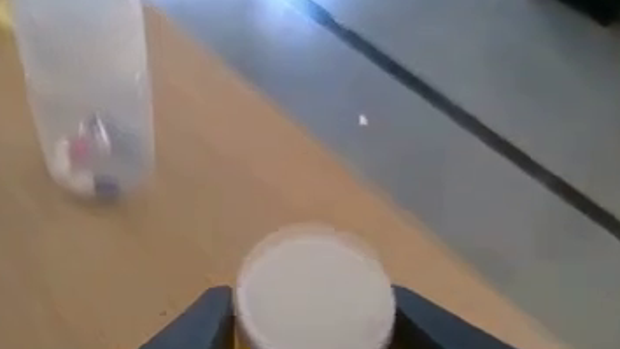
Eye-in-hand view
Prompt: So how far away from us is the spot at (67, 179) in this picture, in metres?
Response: 0.170 m

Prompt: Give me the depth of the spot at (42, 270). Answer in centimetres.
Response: 15.5 cm

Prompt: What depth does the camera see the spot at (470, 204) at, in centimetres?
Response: 158.2 cm

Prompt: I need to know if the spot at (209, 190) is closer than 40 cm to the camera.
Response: yes

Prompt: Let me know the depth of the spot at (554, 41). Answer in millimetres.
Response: 2257 mm

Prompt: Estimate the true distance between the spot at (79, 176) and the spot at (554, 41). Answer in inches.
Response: 93.0 in

